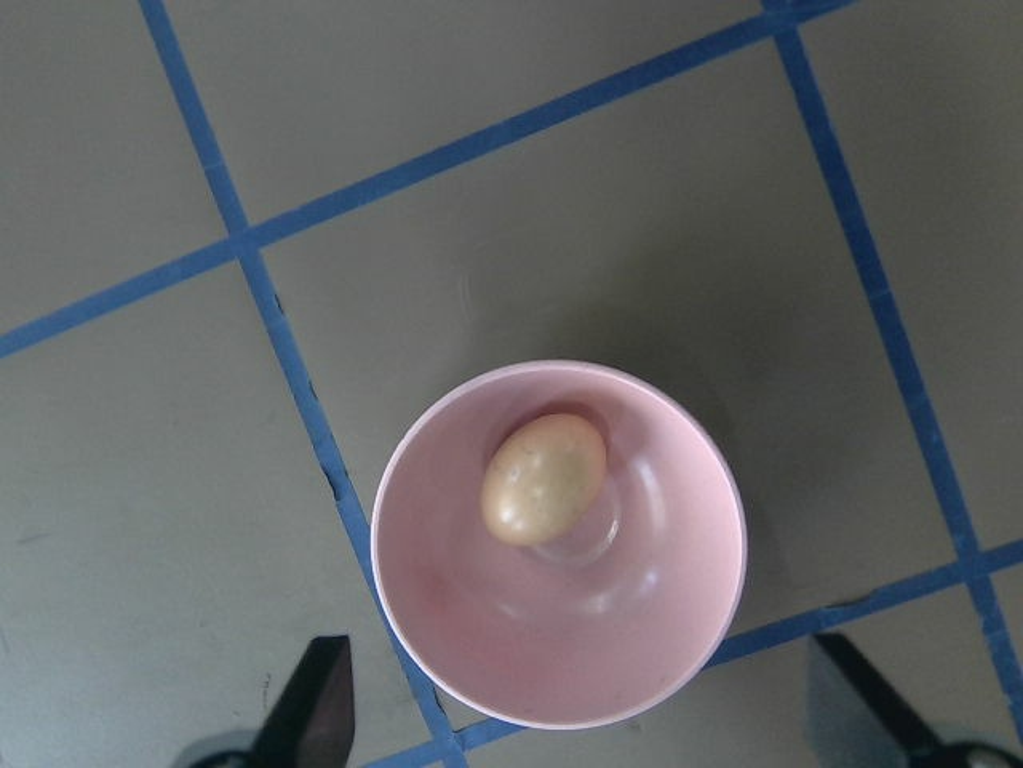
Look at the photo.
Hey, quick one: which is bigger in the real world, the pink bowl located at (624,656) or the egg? the pink bowl
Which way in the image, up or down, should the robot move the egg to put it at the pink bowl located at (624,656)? down
